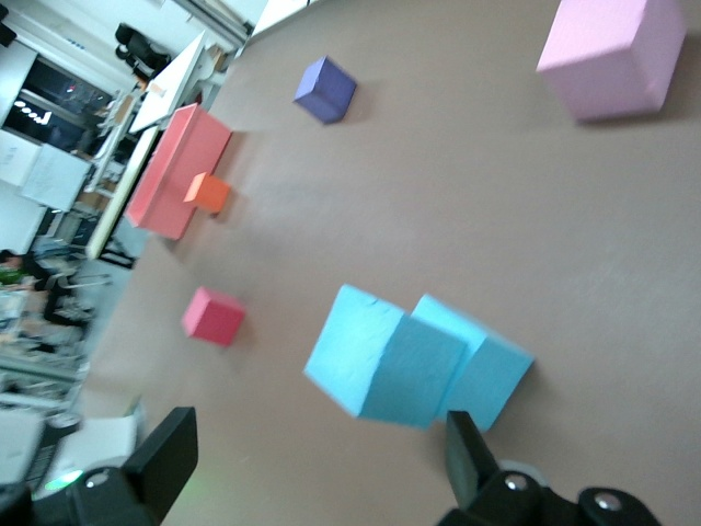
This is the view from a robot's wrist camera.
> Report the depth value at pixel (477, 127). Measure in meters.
about 0.405m
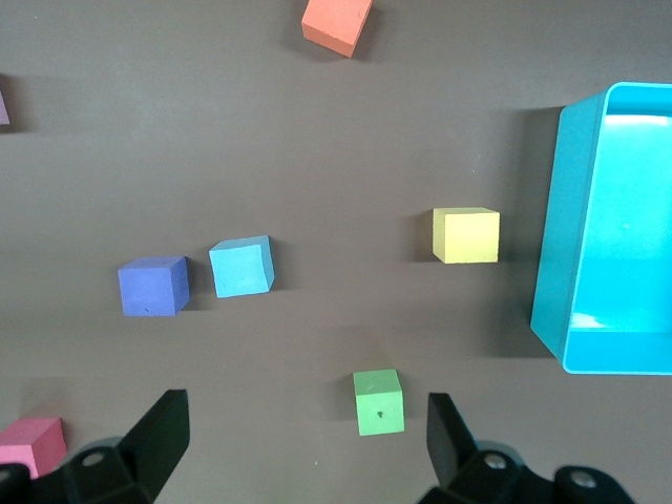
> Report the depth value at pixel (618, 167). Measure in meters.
about 0.520m
